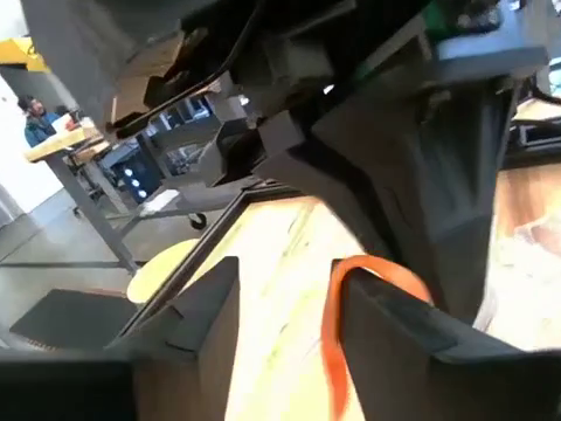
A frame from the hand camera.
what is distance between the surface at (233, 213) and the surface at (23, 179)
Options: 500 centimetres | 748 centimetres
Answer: 500 centimetres
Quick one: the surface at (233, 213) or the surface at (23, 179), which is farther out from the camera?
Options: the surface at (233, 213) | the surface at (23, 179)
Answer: the surface at (23, 179)
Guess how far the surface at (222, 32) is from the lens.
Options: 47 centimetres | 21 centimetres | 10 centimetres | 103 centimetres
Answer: 10 centimetres
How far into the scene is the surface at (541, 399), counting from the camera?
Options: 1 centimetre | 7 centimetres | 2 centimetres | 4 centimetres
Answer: 4 centimetres
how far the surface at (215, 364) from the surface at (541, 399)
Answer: 5 centimetres.
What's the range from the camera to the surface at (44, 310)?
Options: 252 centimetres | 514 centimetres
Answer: 252 centimetres
